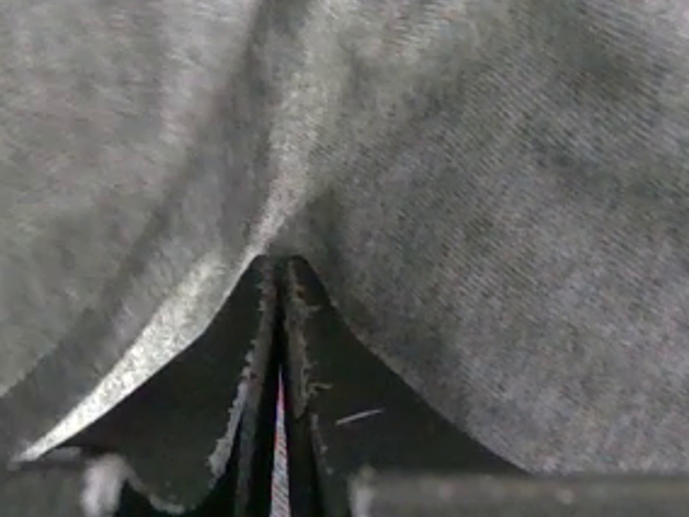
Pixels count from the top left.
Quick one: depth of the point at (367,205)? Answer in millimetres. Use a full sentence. The z-distance from the camera to the point at (367,205) is 149 millimetres.
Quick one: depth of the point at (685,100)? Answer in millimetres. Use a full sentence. The z-distance from the camera to the point at (685,100) is 120 millimetres.
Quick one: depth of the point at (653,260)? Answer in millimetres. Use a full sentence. The z-distance from the camera to the point at (653,260) is 127 millimetres.
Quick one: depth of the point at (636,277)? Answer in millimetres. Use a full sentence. The z-distance from the camera to the point at (636,277) is 128 millimetres.
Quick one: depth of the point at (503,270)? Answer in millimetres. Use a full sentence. The z-distance from the camera to the point at (503,270) is 138 millimetres.
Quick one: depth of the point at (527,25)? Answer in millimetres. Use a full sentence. The z-distance from the camera to the point at (527,25) is 131 millimetres.
